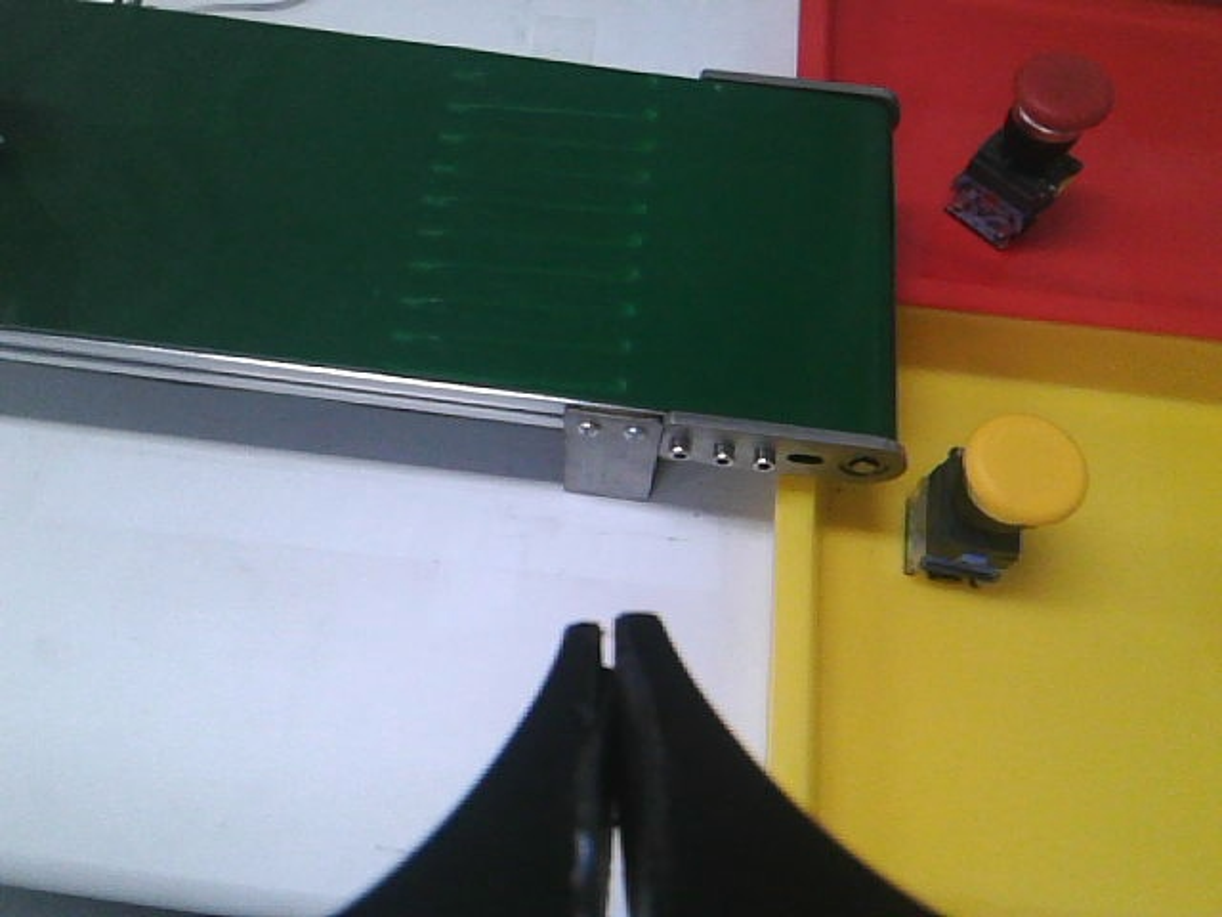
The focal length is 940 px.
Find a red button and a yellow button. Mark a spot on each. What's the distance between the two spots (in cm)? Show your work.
Red button: pixel (1062, 90), depth ~ 36.7 cm
Yellow button: pixel (1024, 467), depth ~ 29.8 cm
Offset in the image plane ~ 15.0 cm
Depth offset = 36.7 - 29.8 = 6.9 cm
Straight-line distance = sqrt(offset in the image plane**2 + depth offset**2) = sqrt(15.0**2 + 6.9**2) = 16.5 cm
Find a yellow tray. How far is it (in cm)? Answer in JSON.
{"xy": [1007, 740], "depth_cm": 33.3}
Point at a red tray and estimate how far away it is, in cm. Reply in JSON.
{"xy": [1127, 253], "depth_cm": 42.9}
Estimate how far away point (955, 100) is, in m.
0.469
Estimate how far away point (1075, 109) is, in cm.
36.4
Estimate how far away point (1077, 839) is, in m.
0.318
